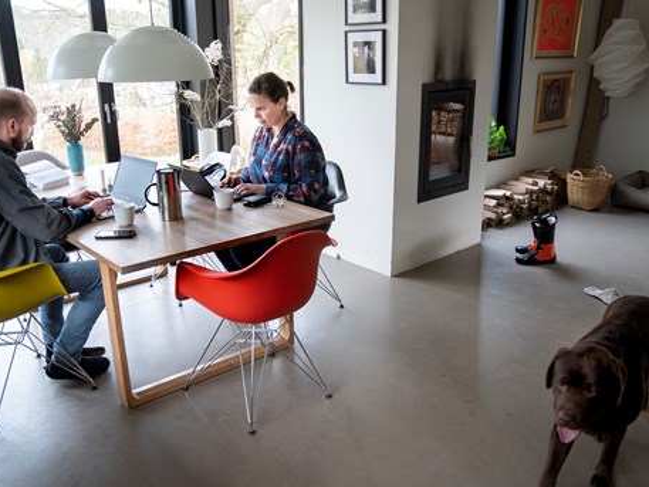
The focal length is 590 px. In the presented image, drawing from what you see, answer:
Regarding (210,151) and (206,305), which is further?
(210,151)

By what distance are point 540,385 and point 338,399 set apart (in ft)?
3.09

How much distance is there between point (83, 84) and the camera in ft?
14.3

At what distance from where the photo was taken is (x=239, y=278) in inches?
89.8

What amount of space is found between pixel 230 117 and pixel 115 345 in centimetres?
287

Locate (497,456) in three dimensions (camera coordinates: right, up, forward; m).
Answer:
(0.67, -0.82, 2.31)

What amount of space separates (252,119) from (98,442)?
127 inches

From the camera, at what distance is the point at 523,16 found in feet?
17.5

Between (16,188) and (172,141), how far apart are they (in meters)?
2.76

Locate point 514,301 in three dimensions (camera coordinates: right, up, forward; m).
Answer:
(1.17, -0.36, 3.67)

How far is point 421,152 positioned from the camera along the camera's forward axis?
3.99 m

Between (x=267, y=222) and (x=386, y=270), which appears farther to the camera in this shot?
(x=386, y=270)

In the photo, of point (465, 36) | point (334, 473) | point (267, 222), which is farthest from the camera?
point (465, 36)

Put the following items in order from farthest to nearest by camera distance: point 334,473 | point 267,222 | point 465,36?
1. point 465,36
2. point 267,222
3. point 334,473

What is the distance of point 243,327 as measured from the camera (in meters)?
3.36

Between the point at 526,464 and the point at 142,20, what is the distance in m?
4.04

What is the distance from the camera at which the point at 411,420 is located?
99.2 inches

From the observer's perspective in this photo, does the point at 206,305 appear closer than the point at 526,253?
Yes

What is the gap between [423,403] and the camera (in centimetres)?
264

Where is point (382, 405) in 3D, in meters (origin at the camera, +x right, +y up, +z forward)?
(0.26, -0.71, 2.63)

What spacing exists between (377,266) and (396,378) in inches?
54.9

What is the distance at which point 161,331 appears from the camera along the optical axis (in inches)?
129

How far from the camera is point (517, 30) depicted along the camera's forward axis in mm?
5397
